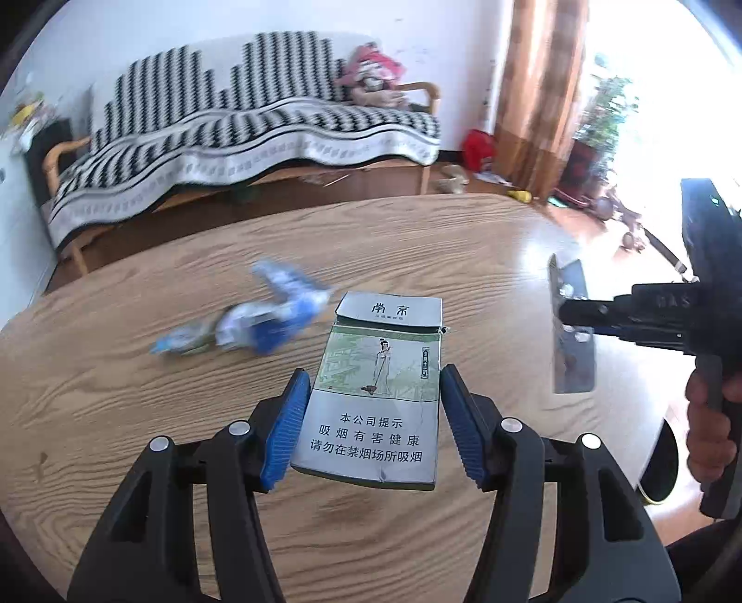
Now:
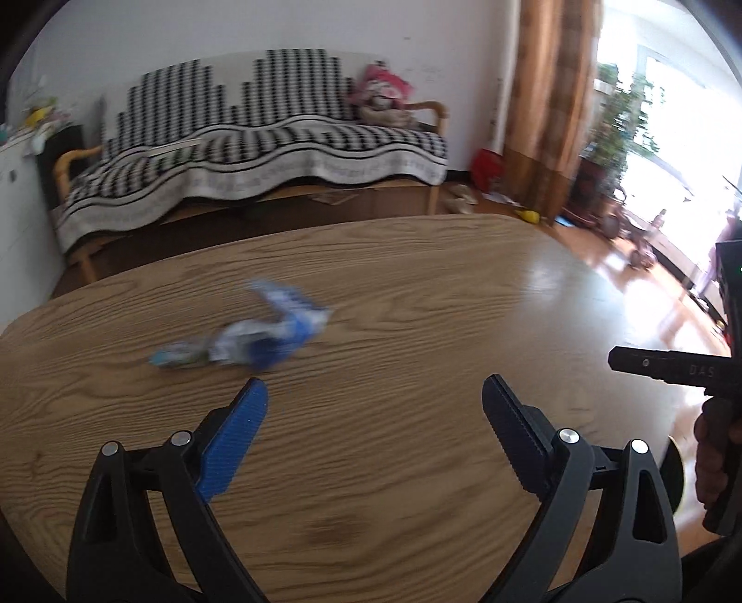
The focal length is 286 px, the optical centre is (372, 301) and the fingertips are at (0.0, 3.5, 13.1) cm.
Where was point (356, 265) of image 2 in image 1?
[354, 244]
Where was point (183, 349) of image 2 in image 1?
[186, 335]
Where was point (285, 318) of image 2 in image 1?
[289, 299]
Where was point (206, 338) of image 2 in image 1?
[209, 323]
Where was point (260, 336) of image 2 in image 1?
[264, 318]
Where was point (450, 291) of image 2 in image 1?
[447, 270]
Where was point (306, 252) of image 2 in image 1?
[302, 233]
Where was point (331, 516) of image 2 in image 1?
[345, 495]
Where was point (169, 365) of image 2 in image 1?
[172, 352]
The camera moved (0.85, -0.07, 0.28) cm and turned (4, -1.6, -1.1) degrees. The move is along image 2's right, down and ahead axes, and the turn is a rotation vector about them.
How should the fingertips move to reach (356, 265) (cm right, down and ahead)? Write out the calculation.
In image 1: (354, 244)
Lens distortion: small
Corrected for the turn = (354, 244) rotated by (-4, 1.6, 1.1) degrees = (363, 264)
Parallax in x = 363 − 356 = 7 px, too small to triangulate
Depth by eye ≈ 35.1 cm
Right of the camera = (x − centre x) × depth / focal length = (356 − 372) × 35.1 / 286 = -2.0 cm
Down from the camera = (y − centre y) × depth / focal length = (265 − 301) × 35.1 / 286 = -4.4 cm
From the fingertips = (right, down, depth) − fingertips = (-2.0, -4.4, 35.1) − (0.0, 3.5, 13.1) = (-2.0, -7.9, 22.0) cm
If I closed now, would that point be between the fingertips? no
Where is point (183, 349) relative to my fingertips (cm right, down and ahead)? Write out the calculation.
In image 1: (186, 335)
Lens distortion: too large to triangulate
Depth by eye ≈ 20.6 cm
Right of the camera ≈ -16.4 cm
Down from the camera ≈ 4.2 cm
From the fingertips = (right, down, depth) − fingertips = (-16.4, 4.2, 20.6) − (0.0, 3.5, 13.1) = (-16.4, 0.7, 7.5) cm
If I closed now, would that point be between the fingertips? no
